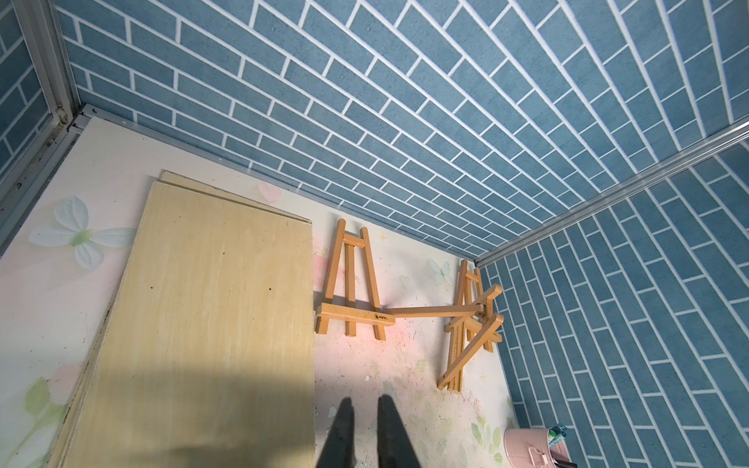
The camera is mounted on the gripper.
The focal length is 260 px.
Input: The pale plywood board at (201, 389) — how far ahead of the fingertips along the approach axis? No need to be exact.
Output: 197 millimeters
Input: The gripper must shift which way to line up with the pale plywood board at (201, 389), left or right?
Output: Left
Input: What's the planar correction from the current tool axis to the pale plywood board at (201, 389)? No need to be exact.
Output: 243 millimeters to the left, 257 millimeters down
